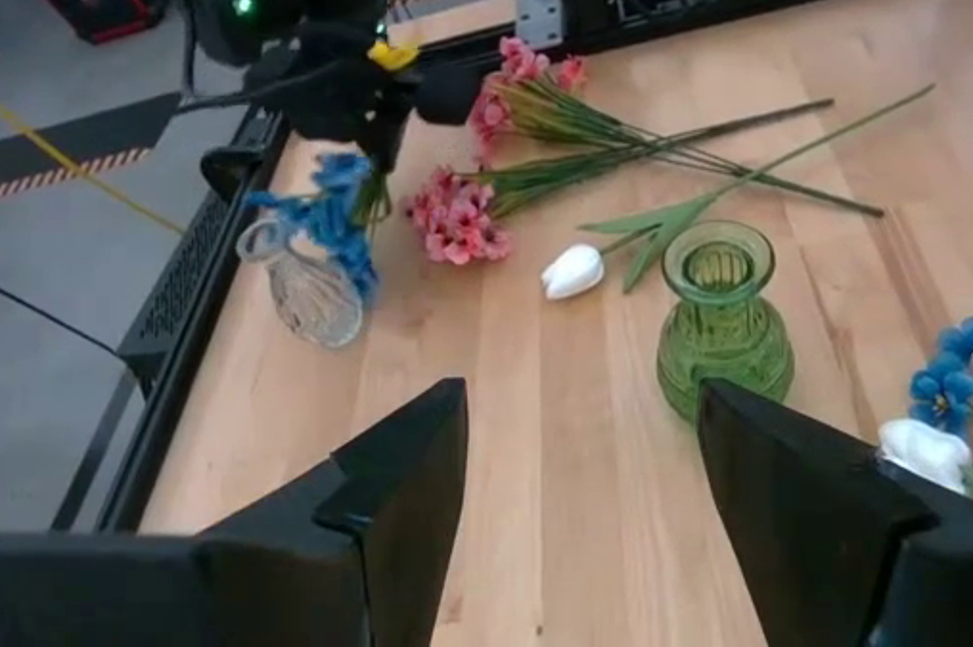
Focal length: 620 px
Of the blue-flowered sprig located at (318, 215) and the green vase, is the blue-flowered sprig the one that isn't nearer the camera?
Yes.
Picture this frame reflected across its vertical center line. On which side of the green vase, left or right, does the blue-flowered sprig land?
Right.
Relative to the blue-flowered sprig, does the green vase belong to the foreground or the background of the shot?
The foreground.
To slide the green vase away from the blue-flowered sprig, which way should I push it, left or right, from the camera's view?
Right.
